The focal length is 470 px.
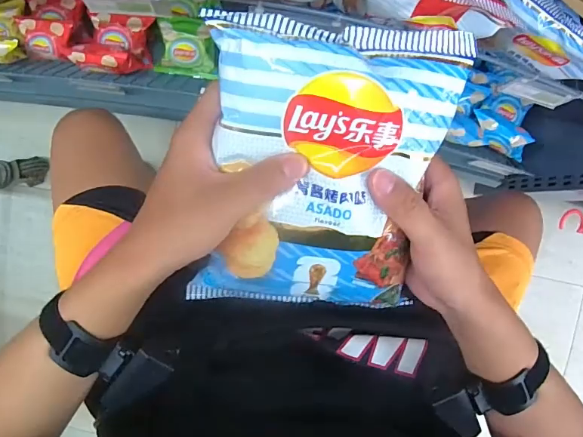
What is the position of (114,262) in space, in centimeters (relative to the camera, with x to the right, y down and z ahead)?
(-11.3, 2.8, 28.3)

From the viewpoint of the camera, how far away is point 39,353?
10.80 inches

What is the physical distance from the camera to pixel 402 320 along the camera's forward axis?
48.1 centimetres

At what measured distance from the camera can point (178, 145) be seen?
28.3 cm

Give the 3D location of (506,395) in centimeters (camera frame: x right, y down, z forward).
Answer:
(17.5, 13.7, 32.4)

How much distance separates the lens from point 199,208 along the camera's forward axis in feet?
0.896

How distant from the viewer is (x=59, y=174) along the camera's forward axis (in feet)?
1.621

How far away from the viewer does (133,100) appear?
77.9 cm

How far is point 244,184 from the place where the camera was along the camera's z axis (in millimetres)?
269

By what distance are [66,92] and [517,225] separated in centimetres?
77.3

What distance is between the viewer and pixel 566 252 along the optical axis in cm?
105.8

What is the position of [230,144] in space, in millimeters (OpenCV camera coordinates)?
(-36, -45, 275)

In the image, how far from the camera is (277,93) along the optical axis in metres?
0.251

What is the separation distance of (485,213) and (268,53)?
17.45 inches
